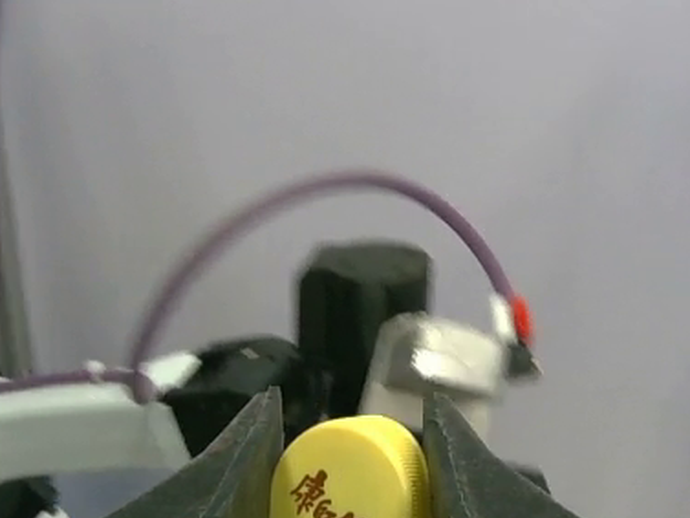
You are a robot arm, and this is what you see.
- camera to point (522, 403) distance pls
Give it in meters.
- 0.746 m
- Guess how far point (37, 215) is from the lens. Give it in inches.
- 27.9 in
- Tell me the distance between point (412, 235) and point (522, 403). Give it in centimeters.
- 22.2 cm
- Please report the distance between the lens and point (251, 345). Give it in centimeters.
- 43.5 cm
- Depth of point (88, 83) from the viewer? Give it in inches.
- 26.0 in
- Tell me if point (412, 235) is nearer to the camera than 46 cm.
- No
